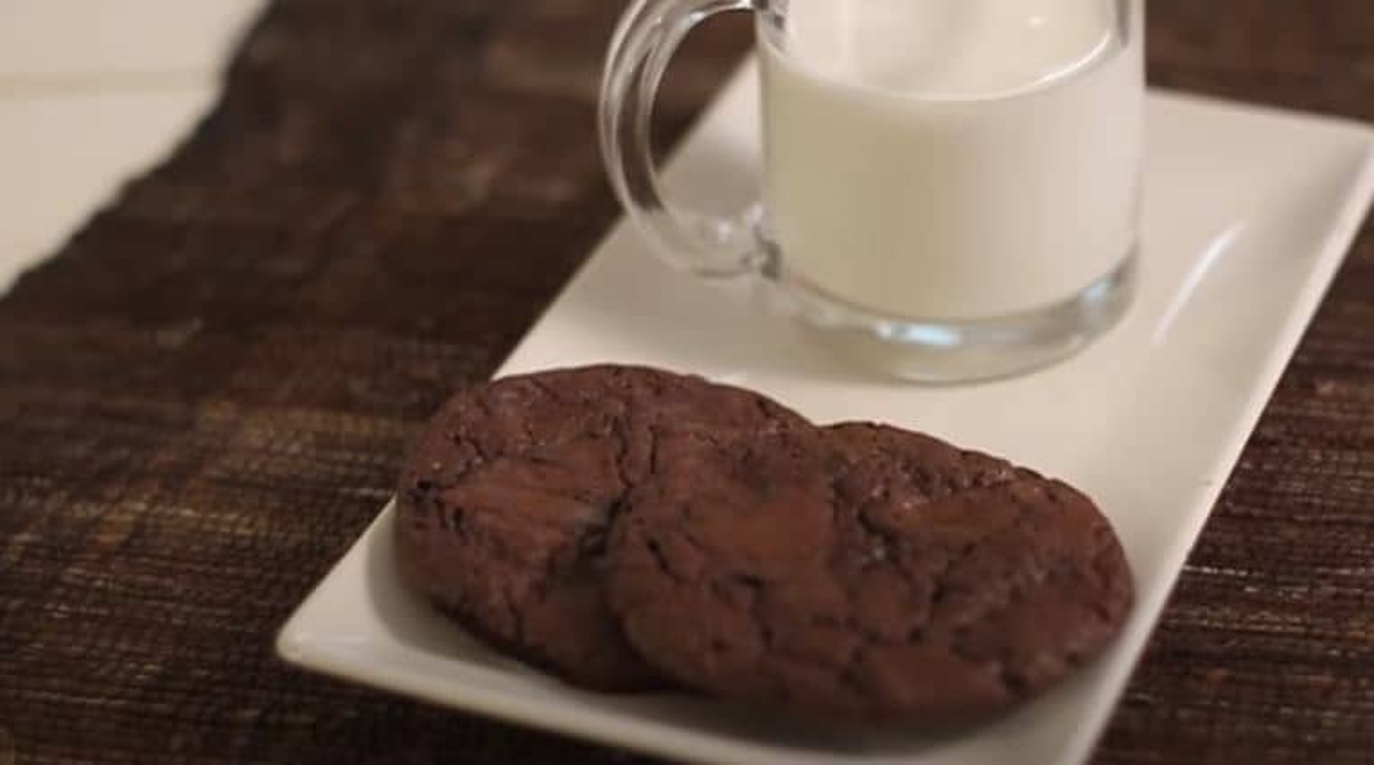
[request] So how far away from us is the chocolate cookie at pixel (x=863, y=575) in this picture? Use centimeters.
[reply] 50.2
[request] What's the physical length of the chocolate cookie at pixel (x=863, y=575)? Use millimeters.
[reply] 88
